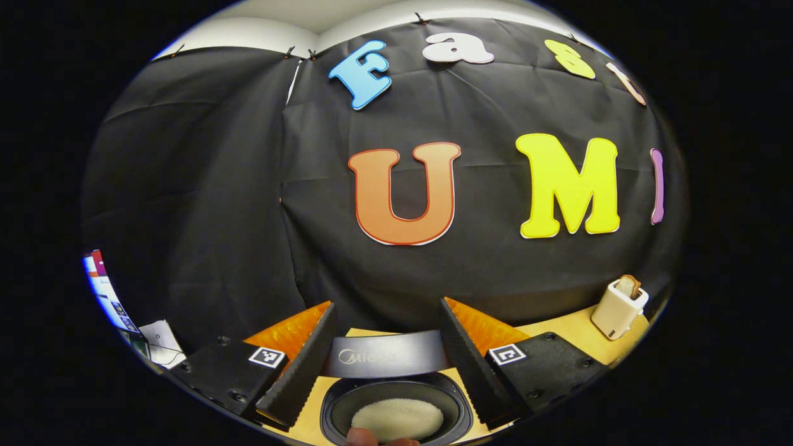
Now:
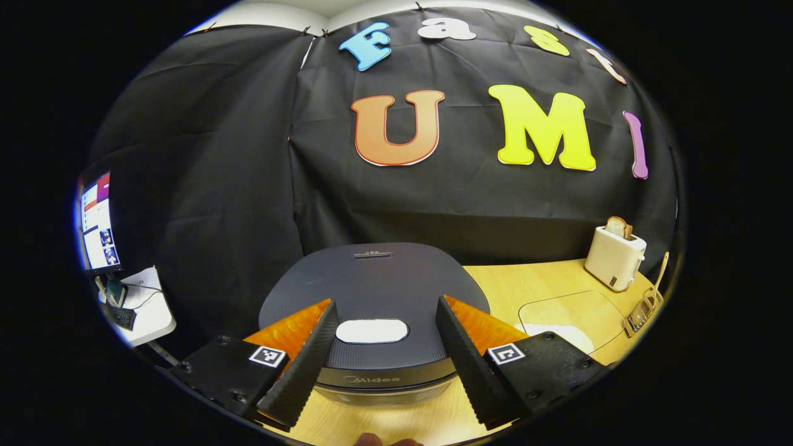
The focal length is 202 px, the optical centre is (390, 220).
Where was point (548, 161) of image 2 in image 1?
[573, 230]
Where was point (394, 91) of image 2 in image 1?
[398, 141]
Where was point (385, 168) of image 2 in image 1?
[392, 247]
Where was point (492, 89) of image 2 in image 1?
[519, 141]
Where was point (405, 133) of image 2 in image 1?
[415, 204]
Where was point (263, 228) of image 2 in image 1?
[267, 298]
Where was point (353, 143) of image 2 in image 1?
[354, 214]
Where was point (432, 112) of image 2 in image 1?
[446, 176]
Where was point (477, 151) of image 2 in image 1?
[497, 224]
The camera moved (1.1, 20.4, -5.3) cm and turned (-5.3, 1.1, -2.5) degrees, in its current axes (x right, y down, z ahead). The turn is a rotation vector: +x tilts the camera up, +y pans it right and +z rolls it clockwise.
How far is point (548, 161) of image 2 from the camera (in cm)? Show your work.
In image 1: (573, 230)
Lens distortion: too large to triangulate
Depth ≈ 41.2 cm
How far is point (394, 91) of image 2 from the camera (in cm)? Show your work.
In image 1: (398, 141)
Lens distortion: too large to triangulate
Depth ≈ 54.8 cm
